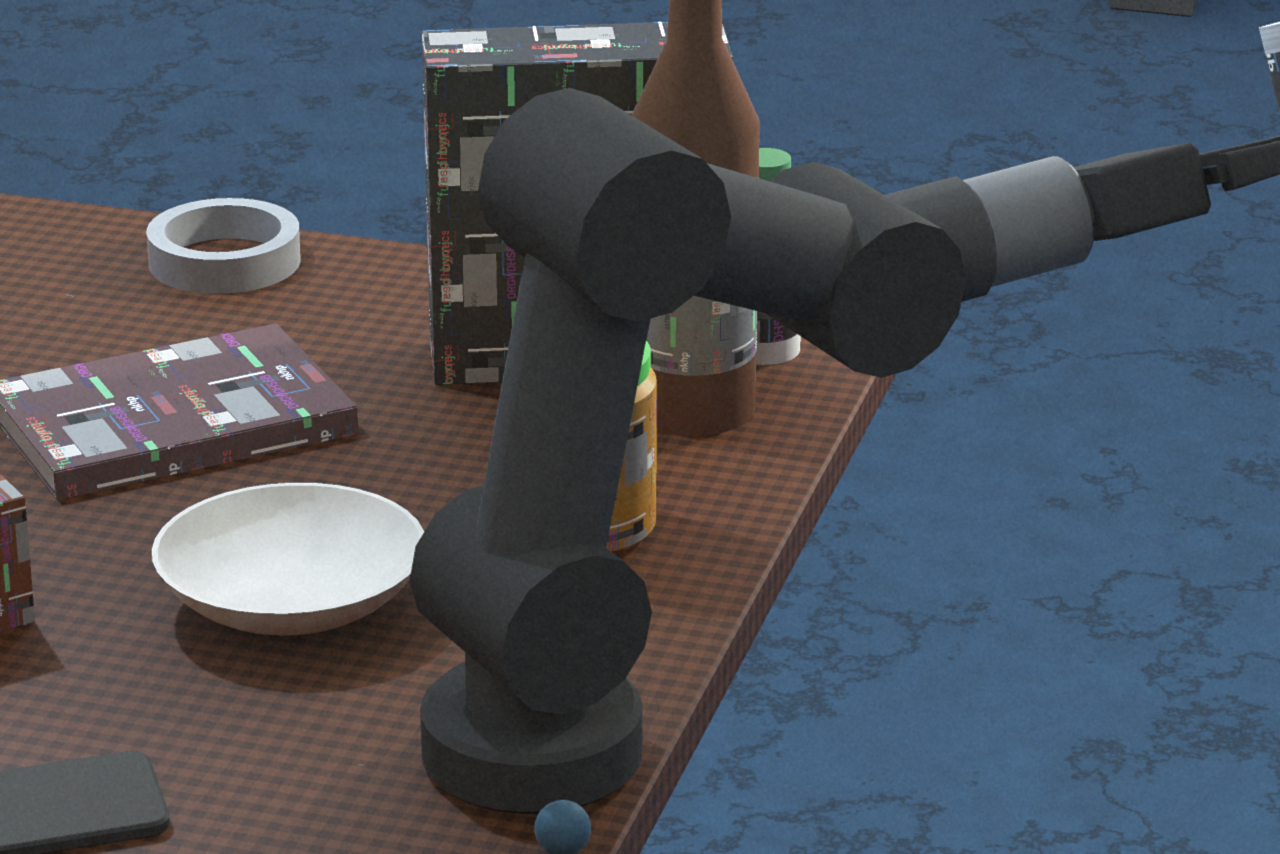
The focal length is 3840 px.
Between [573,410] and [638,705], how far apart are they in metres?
0.180

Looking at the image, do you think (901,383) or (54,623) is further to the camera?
(901,383)

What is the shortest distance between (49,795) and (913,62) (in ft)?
11.490

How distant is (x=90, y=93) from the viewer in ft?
16.997

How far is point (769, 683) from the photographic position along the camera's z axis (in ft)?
12.421

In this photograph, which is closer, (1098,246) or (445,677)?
(445,677)

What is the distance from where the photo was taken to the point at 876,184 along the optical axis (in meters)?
4.901

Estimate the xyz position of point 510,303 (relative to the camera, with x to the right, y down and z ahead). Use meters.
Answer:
(-0.079, -0.075, 2.326)

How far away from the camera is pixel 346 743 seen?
6.473 ft

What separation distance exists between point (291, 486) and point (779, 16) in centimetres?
336.8

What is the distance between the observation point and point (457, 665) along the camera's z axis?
1.975 meters

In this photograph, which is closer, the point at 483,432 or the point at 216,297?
the point at 483,432

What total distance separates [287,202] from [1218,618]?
1483mm

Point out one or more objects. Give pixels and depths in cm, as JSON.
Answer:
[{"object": "bowl", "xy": [288, 556], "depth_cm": 214.1}]

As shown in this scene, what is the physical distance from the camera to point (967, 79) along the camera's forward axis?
5.225 metres

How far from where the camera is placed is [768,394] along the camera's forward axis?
2335 mm

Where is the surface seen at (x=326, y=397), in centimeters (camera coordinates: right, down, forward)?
(-18.7, -1.8, 229.0)

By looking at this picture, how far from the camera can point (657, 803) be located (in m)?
1.954
